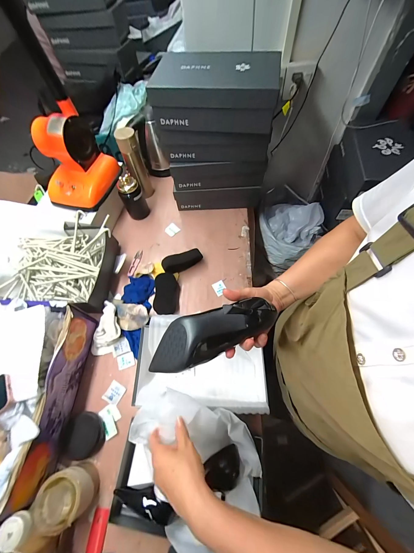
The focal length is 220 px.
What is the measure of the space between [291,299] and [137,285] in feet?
1.504

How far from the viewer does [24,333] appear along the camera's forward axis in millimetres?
485

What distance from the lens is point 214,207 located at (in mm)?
818

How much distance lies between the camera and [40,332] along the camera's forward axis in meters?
0.491

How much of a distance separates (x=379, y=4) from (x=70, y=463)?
4.100 ft

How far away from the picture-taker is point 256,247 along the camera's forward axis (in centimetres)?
93.6

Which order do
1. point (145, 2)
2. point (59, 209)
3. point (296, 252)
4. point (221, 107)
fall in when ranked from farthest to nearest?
point (145, 2) → point (296, 252) → point (59, 209) → point (221, 107)

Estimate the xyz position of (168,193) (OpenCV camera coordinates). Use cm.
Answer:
(-15.5, -33.5, 89.1)

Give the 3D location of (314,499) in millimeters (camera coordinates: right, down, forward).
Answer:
(418, 864, 853)

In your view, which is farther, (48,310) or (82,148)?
(82,148)

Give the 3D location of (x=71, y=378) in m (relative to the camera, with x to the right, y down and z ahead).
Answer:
(-0.341, 0.257, 0.554)

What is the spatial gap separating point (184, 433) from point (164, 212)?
708 mm

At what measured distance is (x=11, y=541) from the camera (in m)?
0.327

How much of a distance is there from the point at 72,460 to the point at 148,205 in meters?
0.778

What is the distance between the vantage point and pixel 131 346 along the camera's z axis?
61.7 cm

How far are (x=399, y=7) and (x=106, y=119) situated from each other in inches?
35.83

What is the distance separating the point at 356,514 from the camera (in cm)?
68.9

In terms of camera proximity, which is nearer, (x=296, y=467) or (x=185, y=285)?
(x=185, y=285)

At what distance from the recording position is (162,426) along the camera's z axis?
1.290ft

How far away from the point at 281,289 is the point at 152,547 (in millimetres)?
572

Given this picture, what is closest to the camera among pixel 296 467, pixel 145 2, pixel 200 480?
pixel 200 480

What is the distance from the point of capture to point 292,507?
33.34 inches

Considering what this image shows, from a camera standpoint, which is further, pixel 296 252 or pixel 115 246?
pixel 296 252
